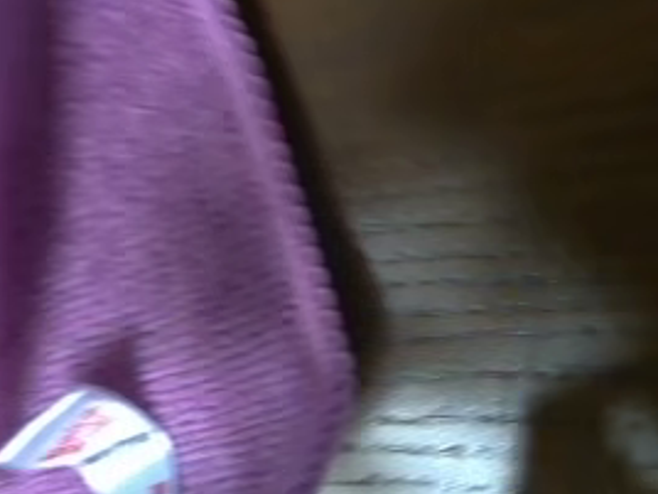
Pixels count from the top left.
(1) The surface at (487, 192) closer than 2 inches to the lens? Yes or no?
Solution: no
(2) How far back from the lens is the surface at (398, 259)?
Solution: approximately 4.1 inches
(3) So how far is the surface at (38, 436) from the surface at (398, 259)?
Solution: approximately 2.6 inches
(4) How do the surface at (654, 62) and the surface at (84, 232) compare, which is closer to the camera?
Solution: the surface at (654, 62)
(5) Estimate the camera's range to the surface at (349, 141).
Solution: approximately 4.1 inches
